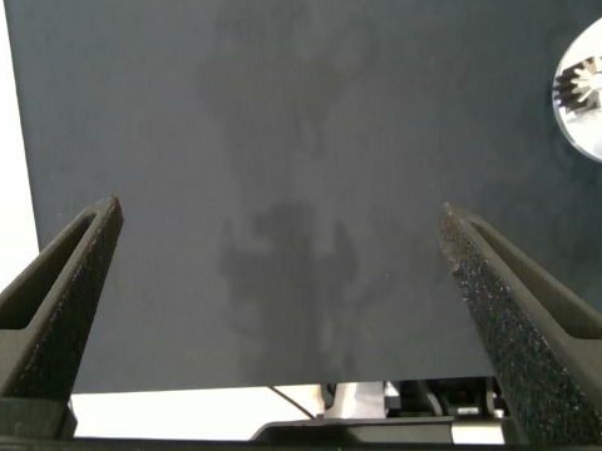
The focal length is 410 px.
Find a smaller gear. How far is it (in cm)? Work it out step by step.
Pixel: (590, 83)
Edge pixels: (583, 61), (598, 106)
Size in pixels = sqrt((598 - 583)^2 + (106 - 61)^2) = 47 px
Real size: about 4.1 cm
Depth = focal length * real size / size in pixels = 410 * 4.1 / 47 = 35.8 cm
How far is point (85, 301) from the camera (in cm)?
9.4
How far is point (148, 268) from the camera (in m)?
0.425
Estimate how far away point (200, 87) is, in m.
0.403
